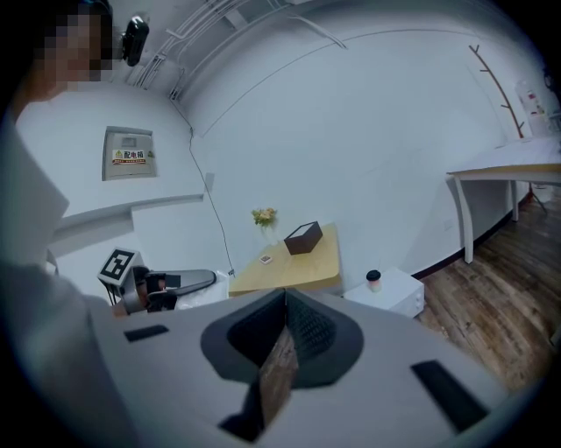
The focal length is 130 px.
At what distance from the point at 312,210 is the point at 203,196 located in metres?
1.072

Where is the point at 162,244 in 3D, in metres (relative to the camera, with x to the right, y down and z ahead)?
(-0.911, 0.165, 0.793)

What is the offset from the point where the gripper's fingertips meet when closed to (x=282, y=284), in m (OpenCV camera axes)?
(0.006, 0.176, 0.356)

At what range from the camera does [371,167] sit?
0.737 m

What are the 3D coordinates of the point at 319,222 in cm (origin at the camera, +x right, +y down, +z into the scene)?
(26.7, -0.2, 94.6)

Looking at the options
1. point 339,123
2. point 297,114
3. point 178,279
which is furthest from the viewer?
point 297,114

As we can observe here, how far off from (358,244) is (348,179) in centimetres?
46.1

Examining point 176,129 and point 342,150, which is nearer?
point 342,150

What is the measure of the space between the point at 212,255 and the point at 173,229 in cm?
42.1

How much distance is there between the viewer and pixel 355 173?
78.5 cm

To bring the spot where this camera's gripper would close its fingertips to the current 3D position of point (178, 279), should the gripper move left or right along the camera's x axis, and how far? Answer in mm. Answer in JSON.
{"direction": "left", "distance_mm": 143}

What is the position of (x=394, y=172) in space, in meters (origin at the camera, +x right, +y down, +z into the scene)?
(0.731, -0.328, 0.683)

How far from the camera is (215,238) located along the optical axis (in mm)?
1223

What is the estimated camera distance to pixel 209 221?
122.3 centimetres

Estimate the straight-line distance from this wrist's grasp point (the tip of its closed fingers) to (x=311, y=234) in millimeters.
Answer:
591

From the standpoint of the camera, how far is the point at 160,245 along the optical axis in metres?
0.778

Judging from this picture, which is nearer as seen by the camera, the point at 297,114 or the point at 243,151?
the point at 297,114

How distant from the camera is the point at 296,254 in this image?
672 mm

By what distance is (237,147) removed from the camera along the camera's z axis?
1065mm

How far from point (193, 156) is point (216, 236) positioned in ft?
2.974

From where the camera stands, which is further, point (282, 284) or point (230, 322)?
point (282, 284)

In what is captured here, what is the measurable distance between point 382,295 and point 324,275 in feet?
1.920

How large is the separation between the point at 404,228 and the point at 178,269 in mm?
1681

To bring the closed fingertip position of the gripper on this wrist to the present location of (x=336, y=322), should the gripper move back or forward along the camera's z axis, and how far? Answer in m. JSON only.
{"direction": "back", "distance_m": 0.052}

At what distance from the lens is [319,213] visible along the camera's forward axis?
93.2 cm

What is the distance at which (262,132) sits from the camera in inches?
37.55

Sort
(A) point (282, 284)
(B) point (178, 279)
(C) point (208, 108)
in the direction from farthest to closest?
(C) point (208, 108), (A) point (282, 284), (B) point (178, 279)
